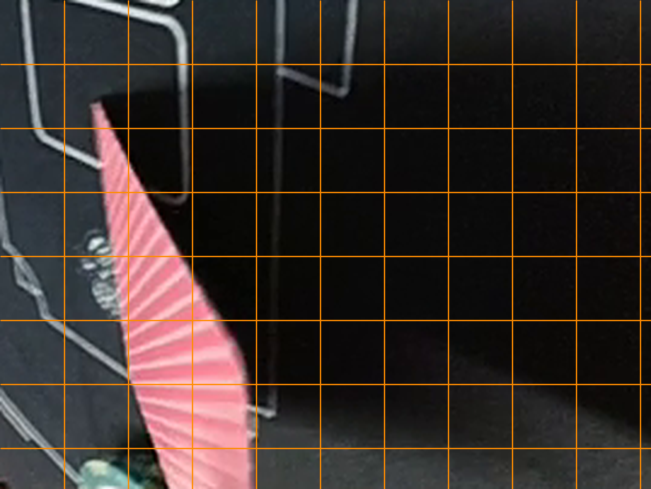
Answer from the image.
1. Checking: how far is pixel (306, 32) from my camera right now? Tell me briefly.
Somewhere near 11.0 centimeters.
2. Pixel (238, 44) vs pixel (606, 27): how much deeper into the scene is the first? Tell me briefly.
Pixel (238, 44) is farther by 3.4 centimeters.
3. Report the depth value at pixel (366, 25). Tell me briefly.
Maybe 10.3 centimeters.
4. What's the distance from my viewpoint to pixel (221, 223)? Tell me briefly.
Close to 13.7 centimeters.
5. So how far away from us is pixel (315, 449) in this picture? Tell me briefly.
Roughly 14.4 centimeters.
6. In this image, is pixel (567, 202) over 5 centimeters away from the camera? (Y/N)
Y
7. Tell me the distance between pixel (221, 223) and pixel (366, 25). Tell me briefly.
~4.7 centimeters
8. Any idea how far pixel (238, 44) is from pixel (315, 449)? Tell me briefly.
About 7.1 centimeters.
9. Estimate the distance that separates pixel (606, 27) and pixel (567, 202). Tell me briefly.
It's about 2.1 centimeters.
